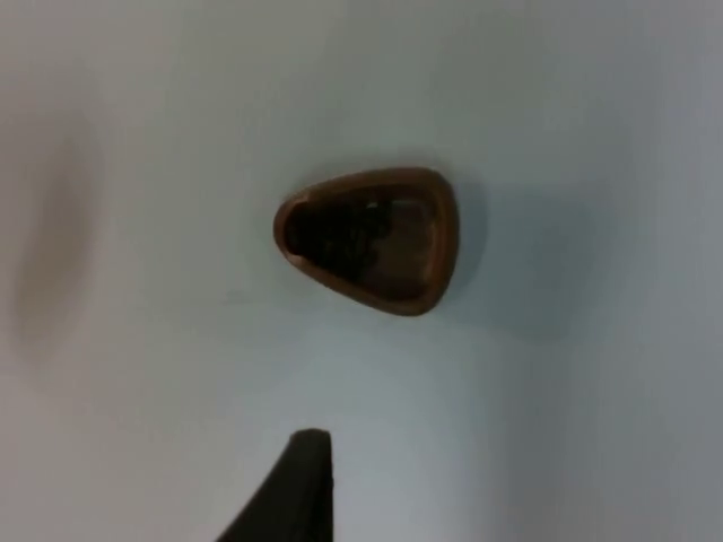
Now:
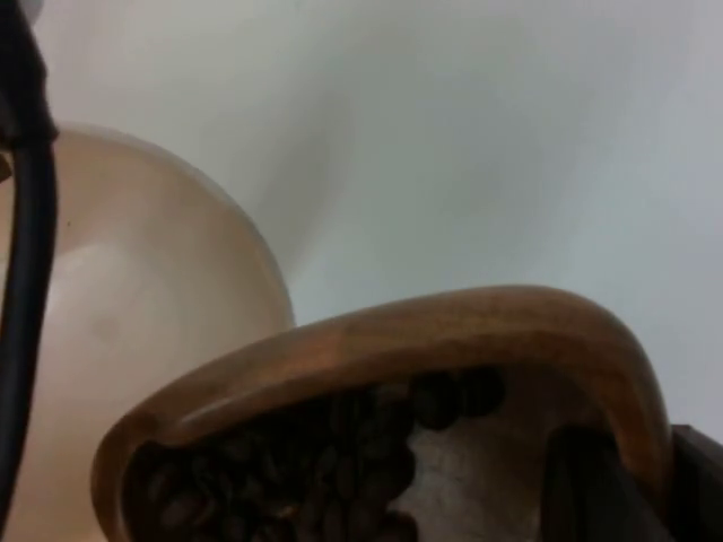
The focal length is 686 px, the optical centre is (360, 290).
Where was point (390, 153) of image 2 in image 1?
[152, 88]
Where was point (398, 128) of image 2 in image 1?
[150, 62]
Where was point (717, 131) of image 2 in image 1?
out of view
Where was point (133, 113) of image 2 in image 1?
out of view
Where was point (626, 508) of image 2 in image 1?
on the gripper
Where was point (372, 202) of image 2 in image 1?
[154, 141]
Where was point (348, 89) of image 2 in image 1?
[92, 48]
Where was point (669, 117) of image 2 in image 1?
out of view
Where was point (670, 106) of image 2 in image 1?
out of view
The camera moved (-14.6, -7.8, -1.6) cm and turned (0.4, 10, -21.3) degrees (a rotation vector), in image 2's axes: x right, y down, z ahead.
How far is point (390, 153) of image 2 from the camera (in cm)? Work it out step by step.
Match in image 1: (152, 88)
Lens distortion: small
With the camera's turn undone = (152, 88) rotated by (-0.4, -10, 21.3) degrees = (111, -7)
Parallax in x = 111 - 390 = -279 px
Pixels from centre = 111 - 360 = -249 px
Depth = (focal length * move right - pixels from centre * move ahead) / parallax = (686 * (-14.6) - (-249) * (-1.6)) / (-279) = (-10015.6 - 398.4) / (-279) = -10414 / (-279) = 37.3 cm
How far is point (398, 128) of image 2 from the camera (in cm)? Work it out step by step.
Match in image 1: (150, 62)
Lens distortion: small
With the camera's turn undone = (150, 62) rotated by (-0.4, -10, 21.3) degrees = (120, -33)
Parallax in x = 120 - 398 = -278 px
Pixels from centre = 120 - 360 = -240 px
Depth = (focal length * move right - pixels from centre * move ahead) / parallax = (686 * (-14.6) - (-240) * (-1.6)) / (-278) = (-10015.6 - 384) / (-278) = -10399.6 / (-278) = 37.4 cm
